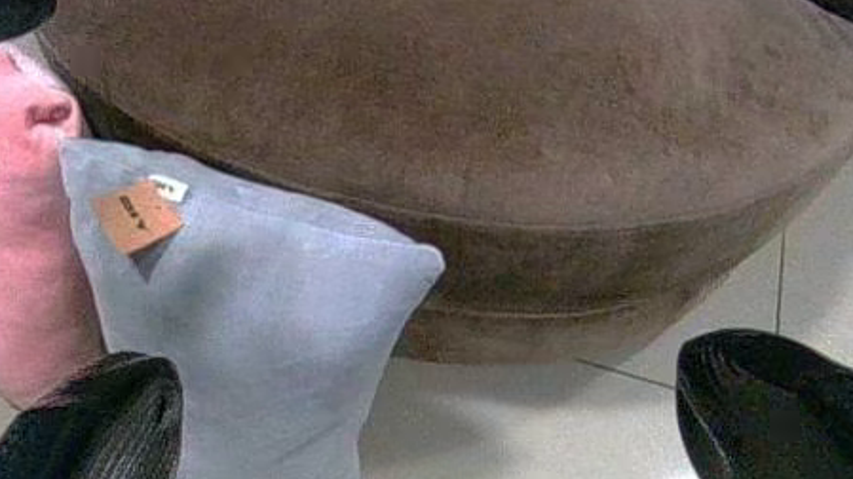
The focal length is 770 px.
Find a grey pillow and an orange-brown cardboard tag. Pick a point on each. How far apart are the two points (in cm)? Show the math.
Grey pillow: pixel (280, 299), depth ≈ 50.7 cm
Orange-brown cardboard tag: pixel (135, 217), depth ≈ 50.8 cm
Gap in the image plane ≈ 11.0 cm
Depth gap = 50.8 - 50.7 = 0.1 cm
Straight-line distance = √(gap in the image plane² + depth gap²) = √(11.0² + 0.1²) = 11.0 cm
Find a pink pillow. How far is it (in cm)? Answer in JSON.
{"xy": [8, 293], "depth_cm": 70.6}
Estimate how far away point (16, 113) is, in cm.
61.8
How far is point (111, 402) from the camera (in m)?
0.082
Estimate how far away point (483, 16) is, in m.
0.569
